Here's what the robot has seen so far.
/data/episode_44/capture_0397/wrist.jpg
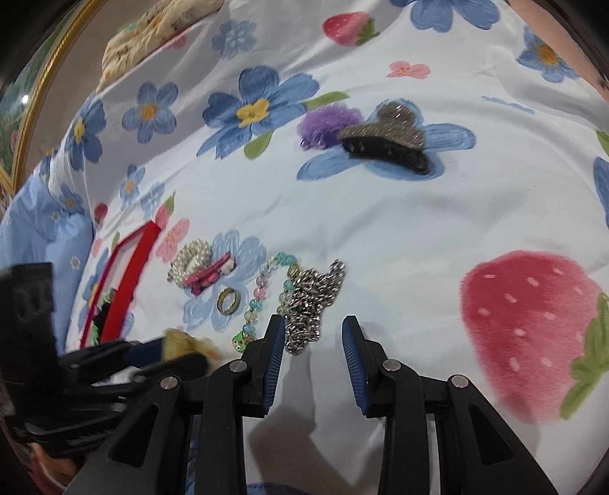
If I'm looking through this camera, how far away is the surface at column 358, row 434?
0.089 metres.

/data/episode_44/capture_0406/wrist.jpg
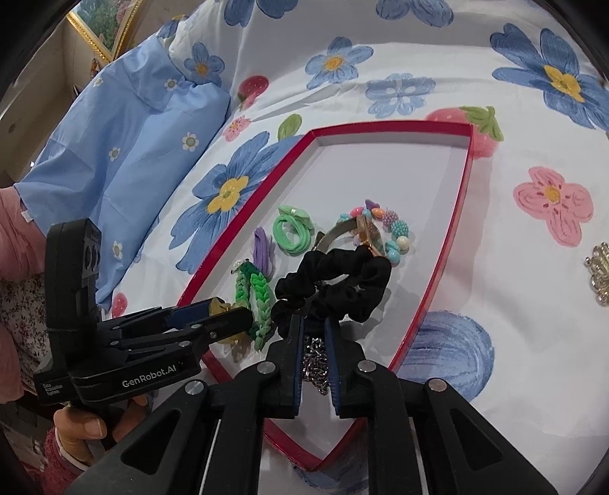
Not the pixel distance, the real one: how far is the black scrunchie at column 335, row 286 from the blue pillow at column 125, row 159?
0.694 metres.

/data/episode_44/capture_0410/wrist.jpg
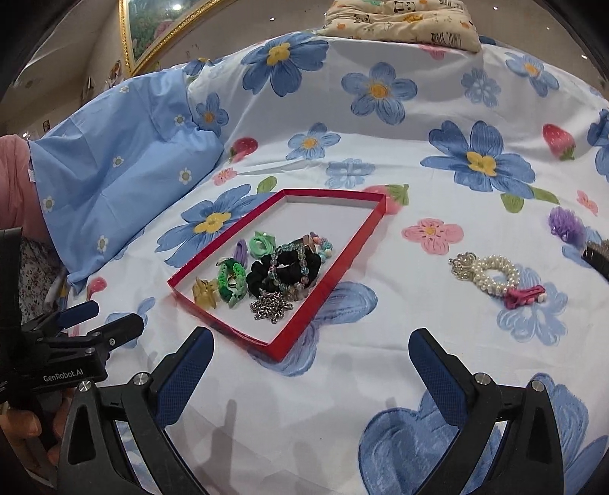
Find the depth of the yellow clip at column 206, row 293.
0.267 metres.

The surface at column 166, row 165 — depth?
0.564 metres.

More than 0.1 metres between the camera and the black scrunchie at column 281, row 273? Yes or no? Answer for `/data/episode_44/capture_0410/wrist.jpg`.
Yes.

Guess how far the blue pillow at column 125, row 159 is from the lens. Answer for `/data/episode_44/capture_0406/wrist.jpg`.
0.462 metres.

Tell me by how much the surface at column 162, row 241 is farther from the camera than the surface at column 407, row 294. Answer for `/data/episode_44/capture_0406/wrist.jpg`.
0.254 metres.

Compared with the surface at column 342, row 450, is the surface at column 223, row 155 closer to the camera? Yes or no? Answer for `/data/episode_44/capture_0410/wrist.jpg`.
No.

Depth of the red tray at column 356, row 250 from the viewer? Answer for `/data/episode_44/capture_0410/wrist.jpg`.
0.284 metres.

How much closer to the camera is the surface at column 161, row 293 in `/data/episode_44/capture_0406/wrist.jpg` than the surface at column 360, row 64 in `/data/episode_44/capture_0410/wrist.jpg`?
0.138 metres.

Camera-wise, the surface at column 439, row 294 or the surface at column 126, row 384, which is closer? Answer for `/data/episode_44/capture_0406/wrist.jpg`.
The surface at column 126, row 384.

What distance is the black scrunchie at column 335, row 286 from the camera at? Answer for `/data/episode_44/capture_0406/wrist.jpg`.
0.133 metres.

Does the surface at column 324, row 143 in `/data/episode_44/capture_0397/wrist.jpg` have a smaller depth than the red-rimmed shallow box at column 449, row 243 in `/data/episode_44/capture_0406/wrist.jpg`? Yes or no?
No.

